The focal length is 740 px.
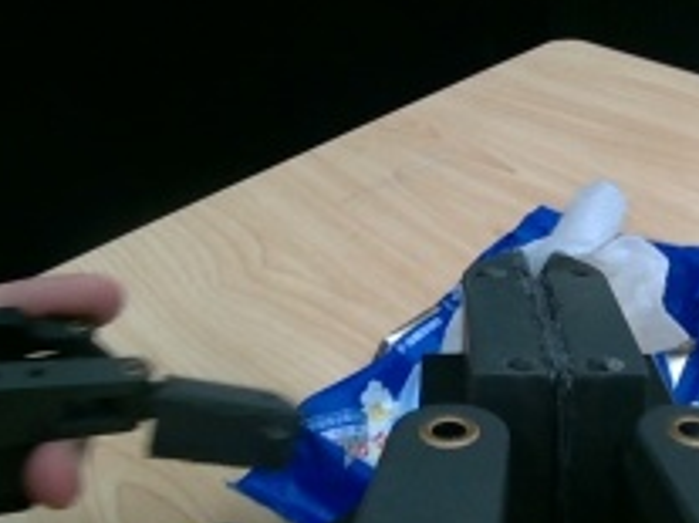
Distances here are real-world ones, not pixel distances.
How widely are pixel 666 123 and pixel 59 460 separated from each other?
1.369ft

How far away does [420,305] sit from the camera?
363mm

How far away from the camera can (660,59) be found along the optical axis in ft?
4.29

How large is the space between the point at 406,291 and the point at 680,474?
315 millimetres

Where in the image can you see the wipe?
(609, 248)

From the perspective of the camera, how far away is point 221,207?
0.47 meters

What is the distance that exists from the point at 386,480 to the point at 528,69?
0.55 m

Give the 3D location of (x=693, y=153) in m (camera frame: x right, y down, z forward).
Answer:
(0.217, -0.069, 0.437)

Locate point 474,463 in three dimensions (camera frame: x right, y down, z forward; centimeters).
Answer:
(1.1, 1.8, 6.5)

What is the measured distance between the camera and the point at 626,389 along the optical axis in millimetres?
73

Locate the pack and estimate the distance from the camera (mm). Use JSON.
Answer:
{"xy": [697, 285], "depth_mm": 299}

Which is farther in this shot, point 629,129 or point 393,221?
point 629,129

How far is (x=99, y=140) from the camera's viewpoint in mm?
771

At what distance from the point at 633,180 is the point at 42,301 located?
328 mm

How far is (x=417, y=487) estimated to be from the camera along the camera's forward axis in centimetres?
6.1

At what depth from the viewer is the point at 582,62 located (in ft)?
1.86

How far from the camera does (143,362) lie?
213 millimetres

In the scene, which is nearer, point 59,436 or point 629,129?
point 59,436

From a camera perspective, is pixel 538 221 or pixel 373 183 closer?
pixel 538 221
